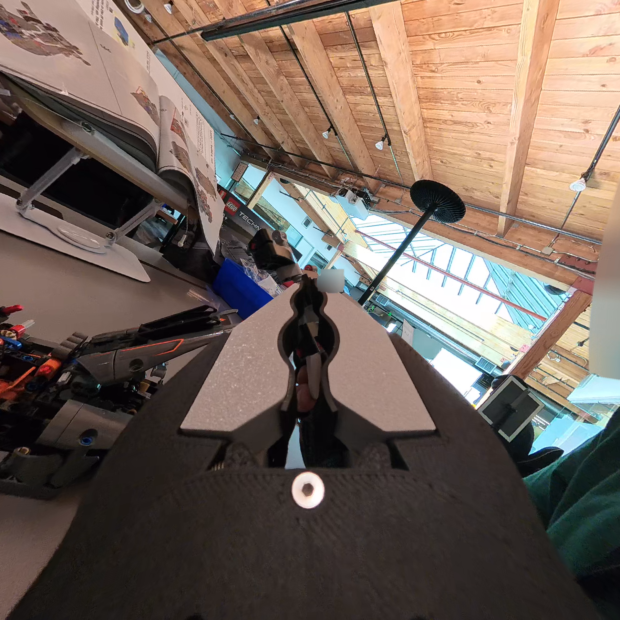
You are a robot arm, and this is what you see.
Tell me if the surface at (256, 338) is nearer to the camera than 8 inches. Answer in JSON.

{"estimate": true}

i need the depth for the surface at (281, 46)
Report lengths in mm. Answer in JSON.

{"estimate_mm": 3741}

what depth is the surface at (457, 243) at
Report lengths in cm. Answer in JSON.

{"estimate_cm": 430.0}

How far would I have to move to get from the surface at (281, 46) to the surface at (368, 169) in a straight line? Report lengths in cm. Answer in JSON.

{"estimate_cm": 220.2}

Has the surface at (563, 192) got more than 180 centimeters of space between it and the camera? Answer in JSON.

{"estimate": true}

